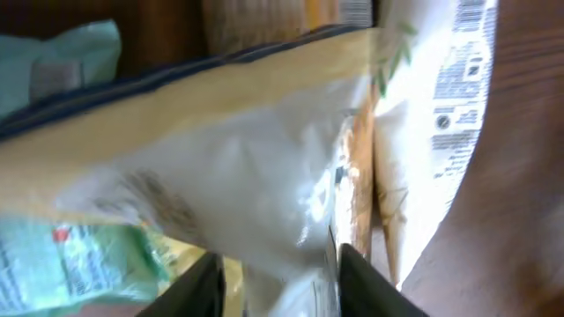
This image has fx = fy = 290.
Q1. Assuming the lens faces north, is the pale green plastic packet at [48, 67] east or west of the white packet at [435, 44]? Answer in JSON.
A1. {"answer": "west"}

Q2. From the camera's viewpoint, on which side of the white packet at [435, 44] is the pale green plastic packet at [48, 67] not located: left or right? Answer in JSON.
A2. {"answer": "right"}

